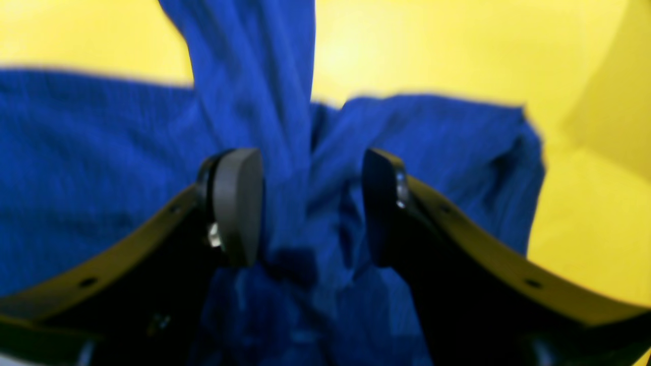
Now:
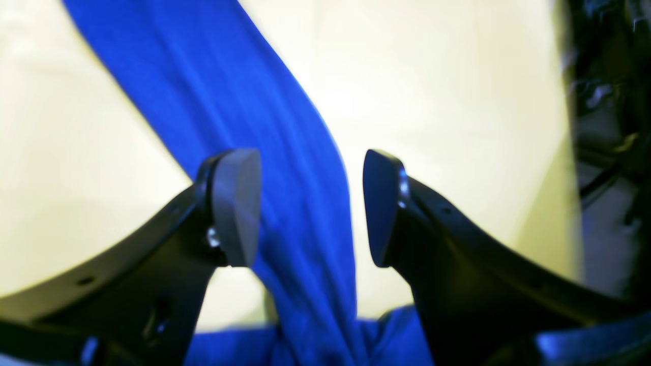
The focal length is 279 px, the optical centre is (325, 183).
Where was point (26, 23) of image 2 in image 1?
out of view
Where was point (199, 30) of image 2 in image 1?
out of view
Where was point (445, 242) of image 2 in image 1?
on the gripper
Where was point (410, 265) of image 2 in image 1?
on the gripper
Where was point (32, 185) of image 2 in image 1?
out of view
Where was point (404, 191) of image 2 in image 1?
on the gripper
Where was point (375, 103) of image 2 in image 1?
out of view
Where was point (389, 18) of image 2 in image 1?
out of view
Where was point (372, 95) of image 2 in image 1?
out of view
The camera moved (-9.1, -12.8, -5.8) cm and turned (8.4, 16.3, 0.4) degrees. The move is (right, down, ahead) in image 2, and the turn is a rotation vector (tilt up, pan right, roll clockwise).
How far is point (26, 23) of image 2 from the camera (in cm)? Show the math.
Match in image 1: out of view, so can't triangulate
Estimated depth ≈ 15.1 cm
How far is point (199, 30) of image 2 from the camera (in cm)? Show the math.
Match in image 1: out of view, so can't triangulate
Estimated depth ≈ 18.9 cm
